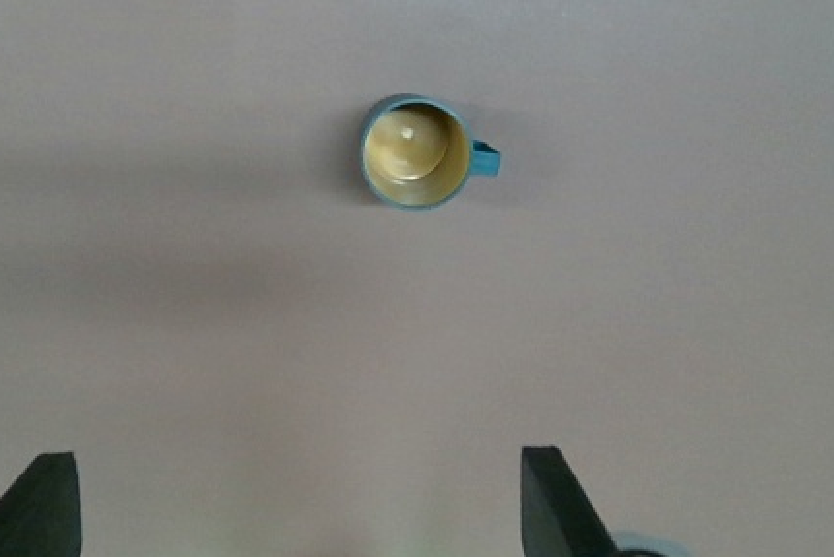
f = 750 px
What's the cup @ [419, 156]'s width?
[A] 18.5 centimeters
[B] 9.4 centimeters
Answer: B
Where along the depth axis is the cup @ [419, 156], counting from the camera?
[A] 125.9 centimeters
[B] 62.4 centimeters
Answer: B
